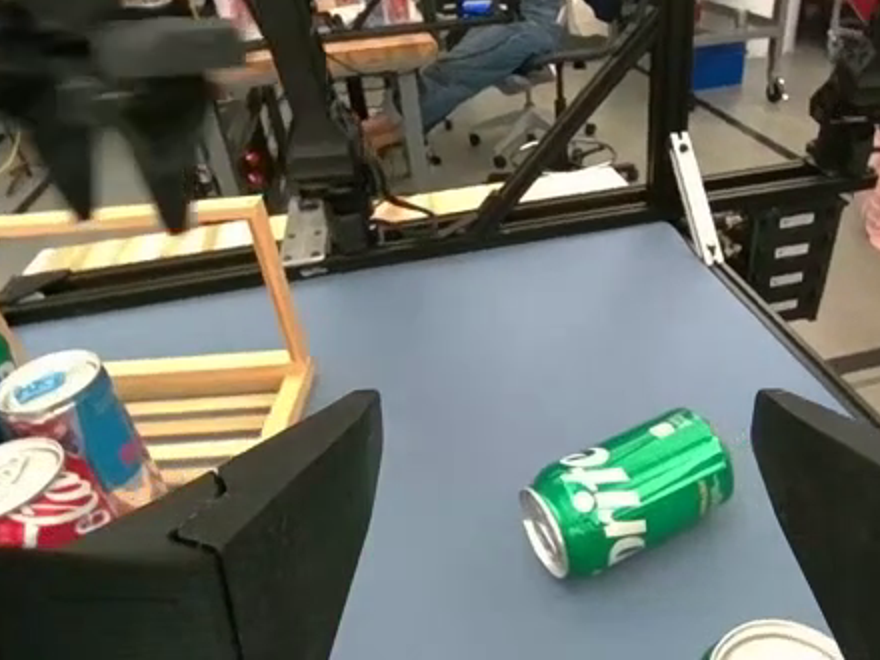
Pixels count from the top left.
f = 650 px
Sideways move to line up with the green Sprite can near (625, 493), please. [cm] Return JSON. Count right as positive.
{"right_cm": 5.5}

Please report the up or down distance, in the wrist camera image, between the gripper's pointing line and the green Sprite can near (625, 493). [cm] Return JSON. Positive means up.
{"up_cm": -16.8}

